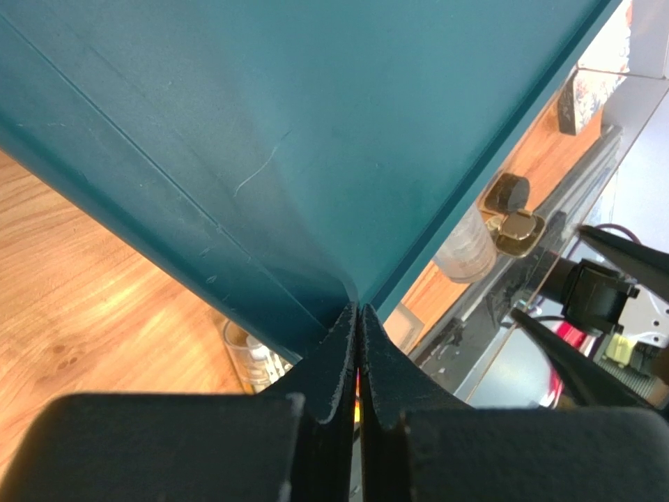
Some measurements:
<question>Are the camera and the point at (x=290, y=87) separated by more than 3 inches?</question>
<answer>Yes.</answer>
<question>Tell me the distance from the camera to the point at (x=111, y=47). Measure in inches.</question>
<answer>3.5</answer>
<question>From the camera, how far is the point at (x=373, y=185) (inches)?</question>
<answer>5.6</answer>
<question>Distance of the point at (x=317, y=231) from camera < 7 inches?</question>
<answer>Yes.</answer>
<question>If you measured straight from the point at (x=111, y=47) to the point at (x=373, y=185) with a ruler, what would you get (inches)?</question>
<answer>3.1</answer>
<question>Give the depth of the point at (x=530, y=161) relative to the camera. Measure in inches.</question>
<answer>21.6</answer>
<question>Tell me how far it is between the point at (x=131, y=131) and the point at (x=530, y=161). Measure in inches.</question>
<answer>21.5</answer>
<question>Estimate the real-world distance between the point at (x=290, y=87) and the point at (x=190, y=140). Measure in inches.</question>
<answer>1.2</answer>
